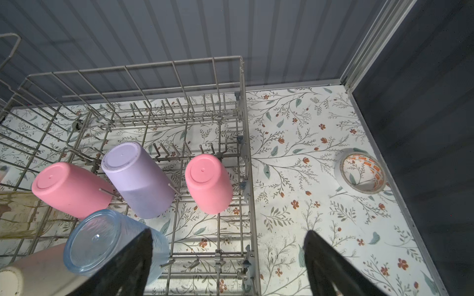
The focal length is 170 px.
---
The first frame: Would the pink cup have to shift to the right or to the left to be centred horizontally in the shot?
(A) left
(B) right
B
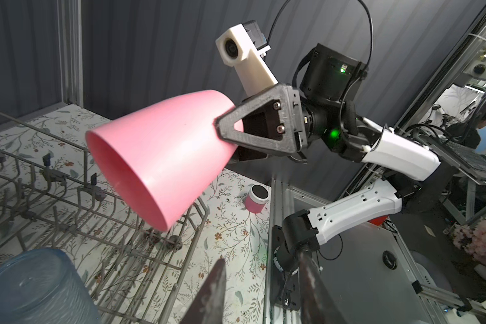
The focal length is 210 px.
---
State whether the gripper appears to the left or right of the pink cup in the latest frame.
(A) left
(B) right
B
